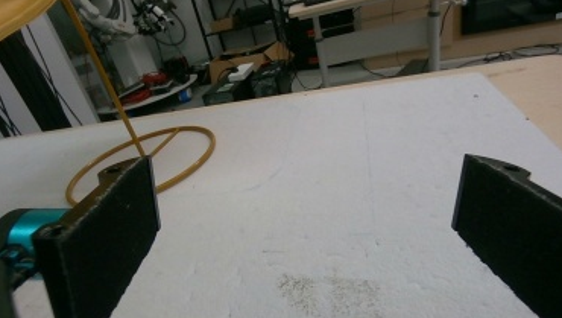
Question: At what distance from the camera does the spot at (312,180) appear in feet?
Answer: 0.8ft.

Question: What's the length of the vector from the spot at (208,50) to the spot at (196,60) in feet?
Answer: 0.9ft.

Question: the depth at the spot at (196,12) in feet?
Answer: 9.7ft.

